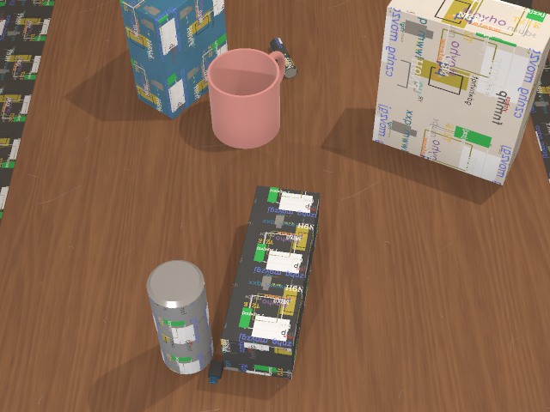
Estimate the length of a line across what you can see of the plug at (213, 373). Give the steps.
True size ≈ 2.4 cm
Endpoints: (212, 383), (217, 360)
Size in the image = √((217 − 212)² + (383 − 360)²) = 24 px
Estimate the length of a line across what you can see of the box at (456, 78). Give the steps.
True size ≈ 17.4 cm
Endpoints: (382, 56), (533, 102)
Size in the image = √((533 − 382)² + (102 − 56)²) = 158 px
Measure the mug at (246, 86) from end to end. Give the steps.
True size ≈ 12.3 cm
Endpoints: (246, 48), (246, 148)
Size in the image = 148 − 48 = 100 px
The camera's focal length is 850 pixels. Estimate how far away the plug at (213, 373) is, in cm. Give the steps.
Distance = focal length × true size ÷ size in the image = 850 × 2.4 ÷ 24 = 85.0 cm
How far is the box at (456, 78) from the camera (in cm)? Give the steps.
Distance = focal length × true size ÷ size in the image = 850 × 17.4 ÷ 158 = 93.6 cm
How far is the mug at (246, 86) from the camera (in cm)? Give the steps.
Distance = focal length × true size ÷ size in the image = 850 × 12.3 ÷ 100 = 104.5 cm
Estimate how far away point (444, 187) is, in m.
1.025
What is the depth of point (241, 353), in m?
0.842
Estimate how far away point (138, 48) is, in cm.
104.5
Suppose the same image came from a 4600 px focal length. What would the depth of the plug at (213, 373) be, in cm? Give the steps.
Distance = focal length × true size ÷ size in the image = 4600 × 2.4 ÷ 24 = 460.0 cm
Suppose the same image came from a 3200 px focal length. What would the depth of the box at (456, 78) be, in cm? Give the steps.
Distance = focal length × true size ÷ size in the image = 3200 × 17.4 ÷ 158 = 352.4 cm
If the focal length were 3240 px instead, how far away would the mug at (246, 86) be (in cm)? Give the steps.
Distance = focal length × true size ÷ size in the image = 3240 × 12.3 ÷ 100 = 398.5 cm
